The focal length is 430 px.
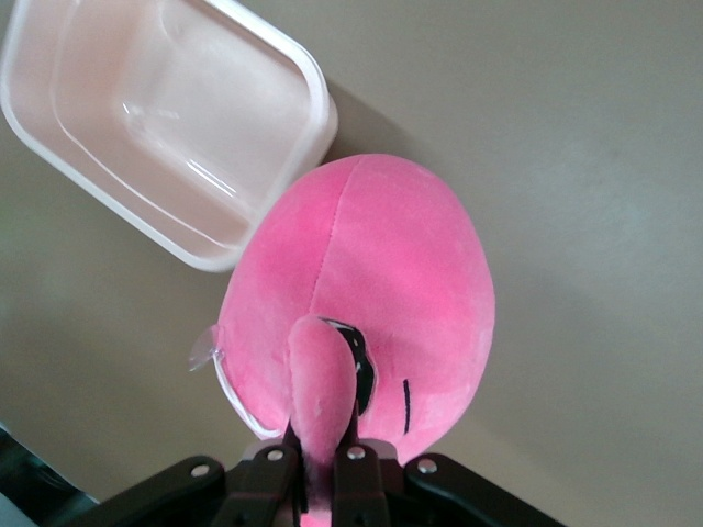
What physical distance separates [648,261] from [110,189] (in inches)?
23.10

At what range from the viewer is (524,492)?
1.804 feet

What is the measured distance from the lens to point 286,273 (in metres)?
0.176

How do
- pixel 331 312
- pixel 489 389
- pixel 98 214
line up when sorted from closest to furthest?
pixel 331 312, pixel 489 389, pixel 98 214

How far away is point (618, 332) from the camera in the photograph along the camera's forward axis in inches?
18.83

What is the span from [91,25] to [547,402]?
68.9 cm

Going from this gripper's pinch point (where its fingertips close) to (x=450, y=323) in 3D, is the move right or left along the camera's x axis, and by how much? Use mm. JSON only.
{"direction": "right", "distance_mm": 52}

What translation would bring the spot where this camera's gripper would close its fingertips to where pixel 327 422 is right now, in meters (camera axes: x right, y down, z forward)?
(0.003, -0.015, -0.042)

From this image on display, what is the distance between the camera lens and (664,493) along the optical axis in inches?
19.91

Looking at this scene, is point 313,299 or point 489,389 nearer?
point 313,299

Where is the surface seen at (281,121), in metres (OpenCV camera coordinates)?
(-0.088, -0.175, 0.515)

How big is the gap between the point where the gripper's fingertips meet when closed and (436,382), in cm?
4.8

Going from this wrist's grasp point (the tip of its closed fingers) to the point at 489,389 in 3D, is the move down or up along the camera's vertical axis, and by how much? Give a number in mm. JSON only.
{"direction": "down", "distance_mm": 96}

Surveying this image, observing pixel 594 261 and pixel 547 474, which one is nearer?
pixel 594 261

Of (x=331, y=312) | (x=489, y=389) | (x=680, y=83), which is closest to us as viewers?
(x=331, y=312)

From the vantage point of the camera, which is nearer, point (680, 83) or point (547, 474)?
point (680, 83)

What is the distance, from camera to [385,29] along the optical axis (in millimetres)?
469

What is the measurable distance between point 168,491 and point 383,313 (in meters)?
0.098

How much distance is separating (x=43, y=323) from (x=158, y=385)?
0.228 metres

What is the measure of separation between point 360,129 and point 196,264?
24.1 centimetres

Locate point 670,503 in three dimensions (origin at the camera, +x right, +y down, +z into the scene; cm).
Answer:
(38.0, 28.6, 50.7)

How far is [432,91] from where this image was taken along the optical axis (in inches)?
18.57

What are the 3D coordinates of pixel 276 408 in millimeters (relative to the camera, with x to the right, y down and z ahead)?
(-28, 52, 153)

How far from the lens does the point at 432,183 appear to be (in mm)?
208

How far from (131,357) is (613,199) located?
695 millimetres

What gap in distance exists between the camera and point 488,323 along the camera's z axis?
0.192 metres

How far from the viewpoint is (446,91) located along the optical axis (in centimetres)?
46.8
